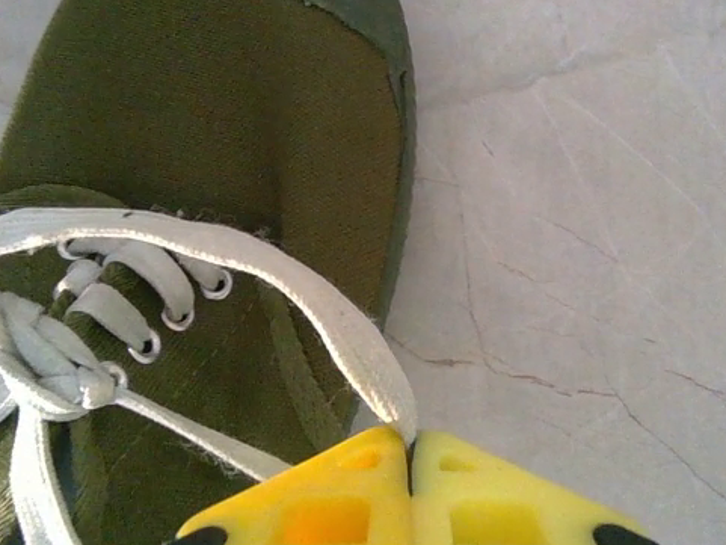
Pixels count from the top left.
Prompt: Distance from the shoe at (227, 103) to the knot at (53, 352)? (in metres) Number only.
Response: 0.062

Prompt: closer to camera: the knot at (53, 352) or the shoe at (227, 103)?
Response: knot

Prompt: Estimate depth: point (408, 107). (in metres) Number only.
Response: 0.145

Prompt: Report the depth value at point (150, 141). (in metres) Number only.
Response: 0.130

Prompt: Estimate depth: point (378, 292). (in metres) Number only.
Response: 0.139

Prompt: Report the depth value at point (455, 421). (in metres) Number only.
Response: 0.163

